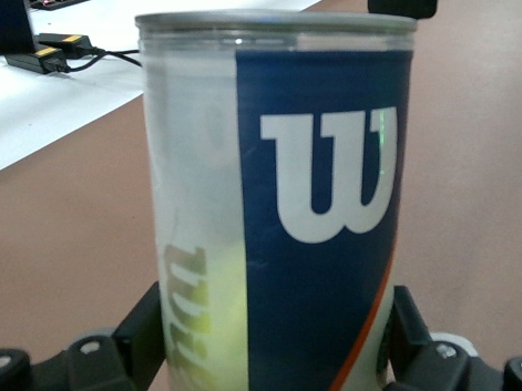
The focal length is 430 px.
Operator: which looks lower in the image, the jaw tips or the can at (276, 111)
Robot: the jaw tips
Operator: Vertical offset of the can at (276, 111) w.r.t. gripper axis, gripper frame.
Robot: up: 7.8 cm
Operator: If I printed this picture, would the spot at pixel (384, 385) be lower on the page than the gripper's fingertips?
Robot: yes
